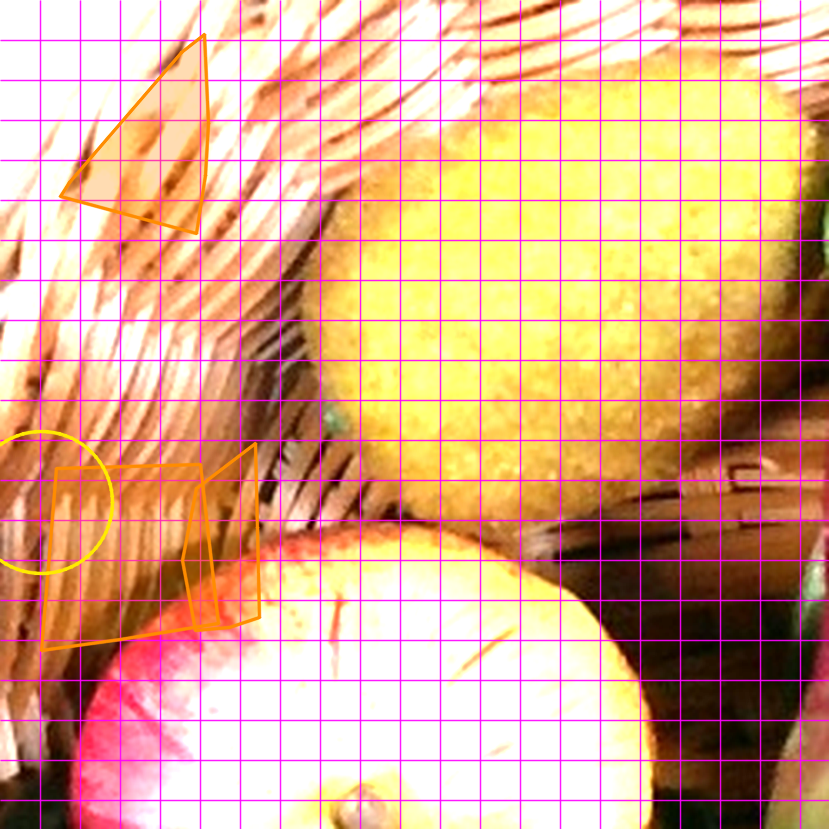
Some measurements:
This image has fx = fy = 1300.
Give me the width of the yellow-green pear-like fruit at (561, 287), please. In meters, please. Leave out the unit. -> 0.062
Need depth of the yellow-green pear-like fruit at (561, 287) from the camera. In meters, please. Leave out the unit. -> 0.139
